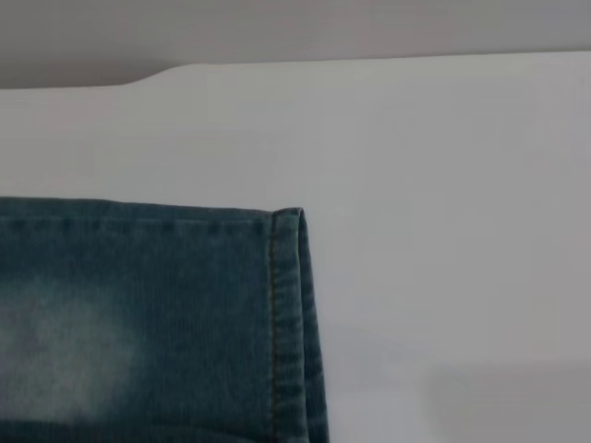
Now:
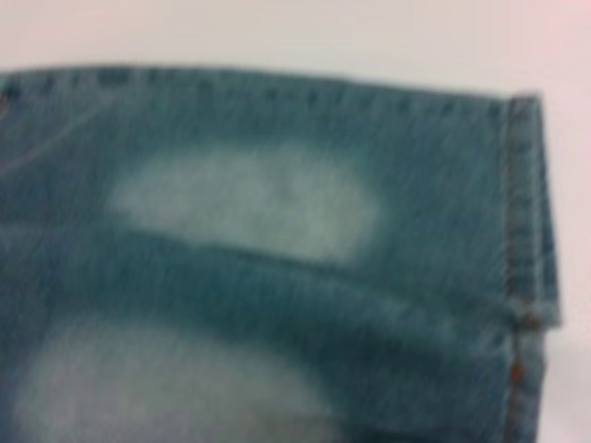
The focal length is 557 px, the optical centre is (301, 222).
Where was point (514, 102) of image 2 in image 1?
[278, 216]
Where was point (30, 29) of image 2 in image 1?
out of view
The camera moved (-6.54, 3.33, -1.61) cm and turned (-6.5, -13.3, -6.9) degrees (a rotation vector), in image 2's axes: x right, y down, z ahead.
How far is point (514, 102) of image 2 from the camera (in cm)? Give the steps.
Match in image 1: (278, 216)
Lens distortion: small
With the camera's turn undone = (278, 216) rotated by (6.5, 13.3, 6.9) degrees = (414, 157)
Shift in x = 414 - 514 = -100 px
Pixels from centre = 414 - 301 = 113 px
Depth = (focal length · move right - pixels from centre · move ahead) / shift = (557 · (-6.54) - 113 · (-1.61)) / (-100) = (-3642.78 - (-181.93)) / (-100) = -3460.85 / (-100) = 34.6 cm
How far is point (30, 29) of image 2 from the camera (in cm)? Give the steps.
Match in image 1: out of view, so can't triangulate
Estimated depth ≈ 46.8 cm
